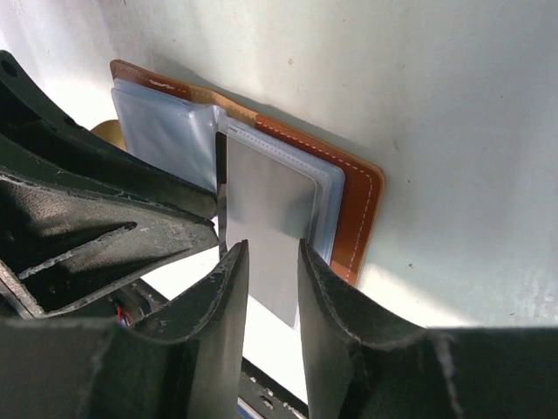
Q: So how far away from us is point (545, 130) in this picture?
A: 87 mm.
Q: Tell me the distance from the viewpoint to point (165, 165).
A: 198 mm.
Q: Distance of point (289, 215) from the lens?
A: 152 mm.
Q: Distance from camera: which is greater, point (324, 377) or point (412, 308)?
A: Point (412, 308).
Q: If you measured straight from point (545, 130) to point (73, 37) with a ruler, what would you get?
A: 279 mm.
